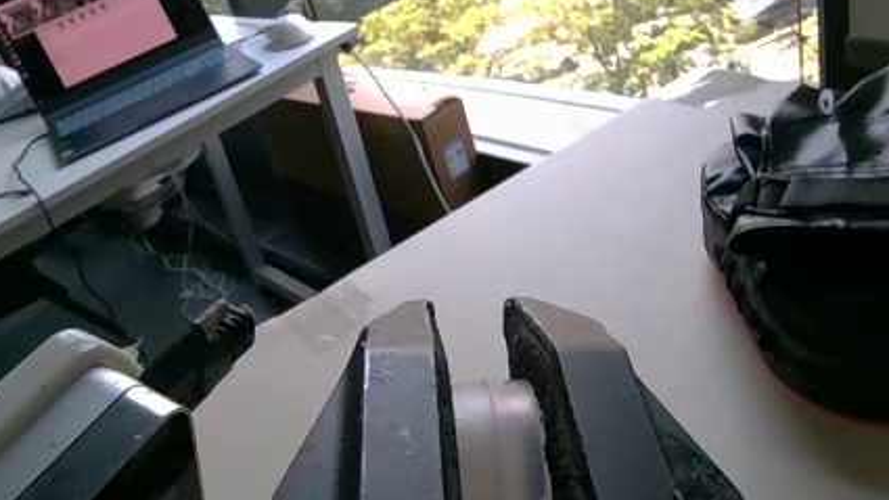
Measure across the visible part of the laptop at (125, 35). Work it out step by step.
True size ≈ 24.7 cm
Edge pixels: (24, 83), (200, 0)
Size in the image = √((200 - 24)² + (83 - 0)²) = 195 px
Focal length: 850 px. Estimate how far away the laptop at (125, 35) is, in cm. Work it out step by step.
Distance from the camera = focal length × true size / size in the image = 850 × 24.7 / 195 = 107.7 cm
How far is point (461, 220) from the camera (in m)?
0.674
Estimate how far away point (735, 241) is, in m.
0.407
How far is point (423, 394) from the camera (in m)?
0.078
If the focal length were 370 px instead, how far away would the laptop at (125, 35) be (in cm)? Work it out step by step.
Distance from the camera = focal length × true size / size in the image = 370 × 24.7 / 195 = 46.9 cm
